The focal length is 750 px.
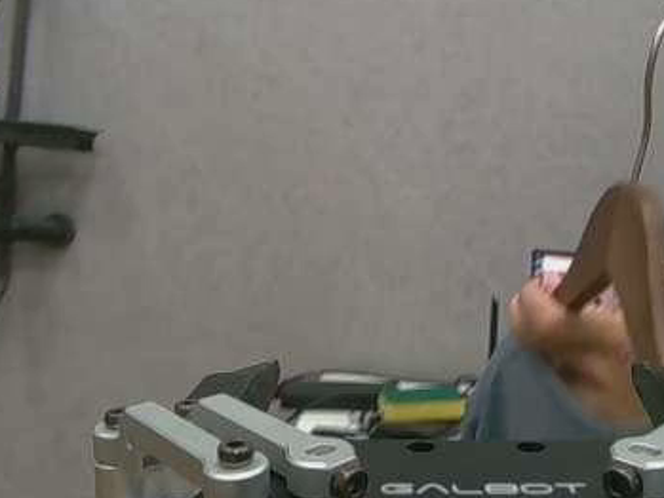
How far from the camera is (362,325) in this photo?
1.32 m

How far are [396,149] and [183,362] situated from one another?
0.53 m

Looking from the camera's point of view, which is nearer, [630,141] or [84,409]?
[630,141]

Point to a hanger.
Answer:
(630, 242)

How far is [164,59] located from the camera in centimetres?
133.0

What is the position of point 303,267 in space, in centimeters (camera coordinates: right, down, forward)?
(-4.6, 3.1, 132.9)

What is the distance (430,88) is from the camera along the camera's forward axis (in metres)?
1.28

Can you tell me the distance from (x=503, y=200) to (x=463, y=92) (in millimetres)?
201

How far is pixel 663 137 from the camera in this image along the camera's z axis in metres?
1.21

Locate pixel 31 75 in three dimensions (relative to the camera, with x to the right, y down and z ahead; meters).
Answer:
(-0.522, -0.307, 1.363)

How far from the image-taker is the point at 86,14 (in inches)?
52.77

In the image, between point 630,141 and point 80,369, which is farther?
point 80,369

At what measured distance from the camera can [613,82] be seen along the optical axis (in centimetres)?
123.9

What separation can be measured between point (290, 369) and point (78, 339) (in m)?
0.38

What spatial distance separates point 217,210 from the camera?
1.34m

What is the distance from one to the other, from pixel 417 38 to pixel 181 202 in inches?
19.70

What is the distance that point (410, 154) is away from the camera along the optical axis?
4.236ft
